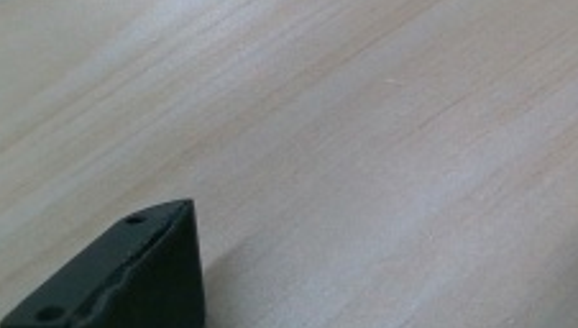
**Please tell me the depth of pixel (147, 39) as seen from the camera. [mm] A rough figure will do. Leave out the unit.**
142

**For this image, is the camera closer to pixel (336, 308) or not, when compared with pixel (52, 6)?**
yes

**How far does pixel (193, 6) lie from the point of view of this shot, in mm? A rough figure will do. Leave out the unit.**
147

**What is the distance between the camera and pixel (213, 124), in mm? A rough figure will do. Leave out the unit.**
126

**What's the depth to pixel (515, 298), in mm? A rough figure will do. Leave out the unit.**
97

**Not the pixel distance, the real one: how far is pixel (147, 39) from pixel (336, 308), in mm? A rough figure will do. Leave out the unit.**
82

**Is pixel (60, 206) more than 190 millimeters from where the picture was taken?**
no

